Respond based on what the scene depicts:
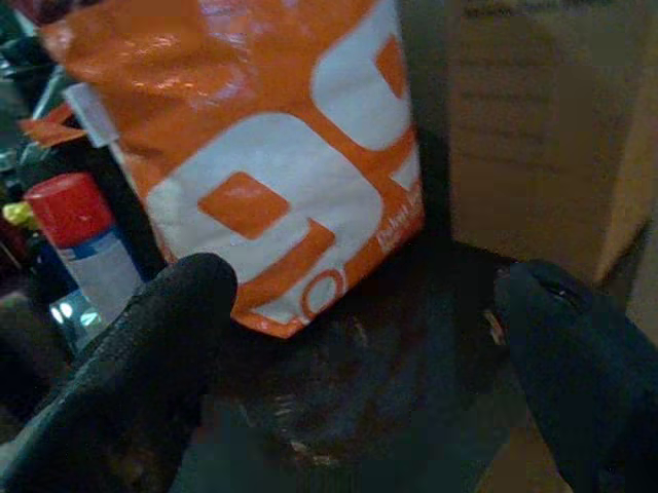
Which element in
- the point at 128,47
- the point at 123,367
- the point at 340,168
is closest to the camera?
the point at 123,367

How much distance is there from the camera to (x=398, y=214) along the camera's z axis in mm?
422

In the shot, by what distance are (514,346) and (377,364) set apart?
32.6 cm

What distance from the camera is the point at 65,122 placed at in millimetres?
418

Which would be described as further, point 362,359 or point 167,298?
point 362,359

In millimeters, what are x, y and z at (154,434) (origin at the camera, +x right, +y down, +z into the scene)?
(-28, 30, 66)

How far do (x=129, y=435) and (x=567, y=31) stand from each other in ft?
1.347

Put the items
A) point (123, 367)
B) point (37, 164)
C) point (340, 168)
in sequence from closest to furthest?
point (123, 367)
point (340, 168)
point (37, 164)

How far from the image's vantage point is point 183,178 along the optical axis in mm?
331

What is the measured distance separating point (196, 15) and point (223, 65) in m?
0.035

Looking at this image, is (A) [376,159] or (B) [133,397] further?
(A) [376,159]

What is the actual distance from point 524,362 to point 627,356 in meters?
0.024

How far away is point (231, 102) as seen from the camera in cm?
30.1

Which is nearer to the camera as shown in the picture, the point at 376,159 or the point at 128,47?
the point at 128,47

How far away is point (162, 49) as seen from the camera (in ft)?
0.950

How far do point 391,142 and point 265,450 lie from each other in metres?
0.293

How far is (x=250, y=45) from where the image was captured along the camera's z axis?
0.293 meters

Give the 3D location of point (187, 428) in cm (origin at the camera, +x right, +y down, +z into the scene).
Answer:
(-2.6, 3.3, 7.4)

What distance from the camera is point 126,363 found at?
61 millimetres

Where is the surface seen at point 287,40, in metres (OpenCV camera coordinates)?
(-0.032, -0.148, 0.300)

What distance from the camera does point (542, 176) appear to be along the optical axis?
1.383 ft

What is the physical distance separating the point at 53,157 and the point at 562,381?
50.8 cm

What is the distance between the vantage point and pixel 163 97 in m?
0.302
